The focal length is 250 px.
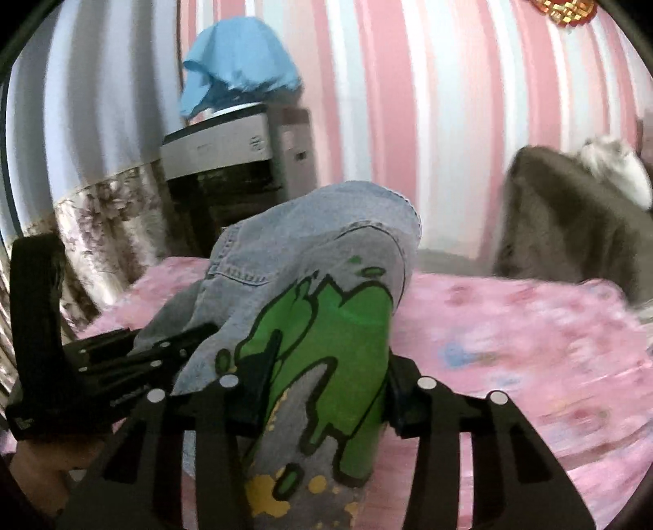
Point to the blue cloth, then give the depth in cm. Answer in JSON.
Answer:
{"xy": [236, 77], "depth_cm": 45.3}

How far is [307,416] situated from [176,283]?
445 millimetres

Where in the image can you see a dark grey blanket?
[571, 228]

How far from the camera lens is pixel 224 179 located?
1.751 feet

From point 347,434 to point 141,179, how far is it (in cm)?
83.0

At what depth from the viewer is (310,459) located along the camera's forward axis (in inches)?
2.45

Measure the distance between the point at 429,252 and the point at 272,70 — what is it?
0.747 meters

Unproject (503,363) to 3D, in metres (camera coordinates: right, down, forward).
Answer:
(0.196, 0.107, 0.214)

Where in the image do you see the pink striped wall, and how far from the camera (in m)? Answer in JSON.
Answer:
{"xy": [408, 102], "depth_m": 0.591}

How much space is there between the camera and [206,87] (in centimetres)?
50.0

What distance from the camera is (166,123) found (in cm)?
67.8

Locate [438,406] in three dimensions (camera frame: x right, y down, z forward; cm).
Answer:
(3.5, 4.3, 6.4)

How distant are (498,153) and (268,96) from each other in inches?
27.34

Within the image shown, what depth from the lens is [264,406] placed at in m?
0.073

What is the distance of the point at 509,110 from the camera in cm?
49.4

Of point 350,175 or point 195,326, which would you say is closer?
point 195,326

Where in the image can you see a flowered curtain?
(102, 220)

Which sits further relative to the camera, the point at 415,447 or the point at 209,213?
the point at 209,213

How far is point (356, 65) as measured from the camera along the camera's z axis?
56.3 centimetres

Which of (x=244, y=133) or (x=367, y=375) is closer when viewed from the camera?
(x=367, y=375)

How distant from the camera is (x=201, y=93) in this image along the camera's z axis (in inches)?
20.16
